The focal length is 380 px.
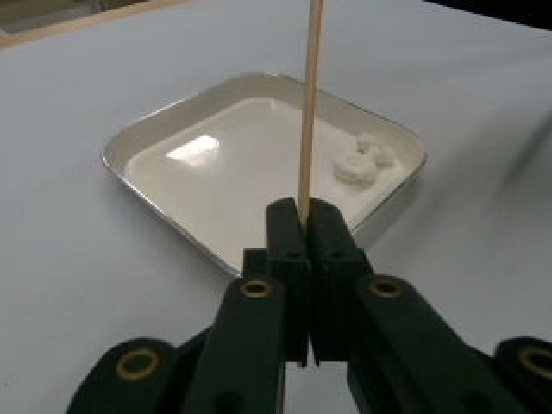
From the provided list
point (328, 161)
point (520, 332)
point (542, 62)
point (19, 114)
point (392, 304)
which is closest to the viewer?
point (392, 304)

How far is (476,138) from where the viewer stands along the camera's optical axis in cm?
26.6

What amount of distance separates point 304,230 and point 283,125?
0.18m

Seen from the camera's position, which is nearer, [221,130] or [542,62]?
[221,130]

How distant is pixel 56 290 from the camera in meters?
0.17

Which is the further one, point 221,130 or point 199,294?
point 221,130

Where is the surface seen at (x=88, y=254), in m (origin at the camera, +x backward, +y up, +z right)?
(-0.180, -0.023, -0.092)

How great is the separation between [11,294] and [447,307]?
19.6 cm

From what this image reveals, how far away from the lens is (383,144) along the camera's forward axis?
24.4cm

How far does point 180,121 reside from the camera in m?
0.25

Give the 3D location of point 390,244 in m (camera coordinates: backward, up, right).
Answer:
(-0.194, -0.019, 0.059)

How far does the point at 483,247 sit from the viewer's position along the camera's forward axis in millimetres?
196

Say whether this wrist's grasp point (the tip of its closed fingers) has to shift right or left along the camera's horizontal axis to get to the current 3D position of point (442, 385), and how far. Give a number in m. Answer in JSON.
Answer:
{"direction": "right", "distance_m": 0.017}

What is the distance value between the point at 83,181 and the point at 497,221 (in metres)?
0.24

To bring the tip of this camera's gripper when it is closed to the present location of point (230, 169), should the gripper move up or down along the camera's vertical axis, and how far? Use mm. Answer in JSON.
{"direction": "up", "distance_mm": 30}

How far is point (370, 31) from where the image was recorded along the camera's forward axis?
1.332 ft

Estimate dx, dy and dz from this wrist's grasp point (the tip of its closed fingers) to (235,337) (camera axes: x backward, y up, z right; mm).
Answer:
(55, -13, -11)

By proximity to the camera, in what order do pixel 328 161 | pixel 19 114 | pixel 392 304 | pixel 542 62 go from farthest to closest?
pixel 542 62, pixel 19 114, pixel 328 161, pixel 392 304

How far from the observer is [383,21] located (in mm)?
430

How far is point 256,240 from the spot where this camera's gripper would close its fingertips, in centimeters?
7.8

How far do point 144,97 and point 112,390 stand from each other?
274mm

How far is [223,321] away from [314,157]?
0.613 feet

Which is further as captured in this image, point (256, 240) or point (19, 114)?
point (19, 114)

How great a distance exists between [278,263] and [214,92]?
0.699ft

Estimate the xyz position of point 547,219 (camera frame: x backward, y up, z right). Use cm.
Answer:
(-21.2, -0.7, 15.0)

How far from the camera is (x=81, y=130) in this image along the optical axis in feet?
0.84

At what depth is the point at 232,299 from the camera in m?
0.07
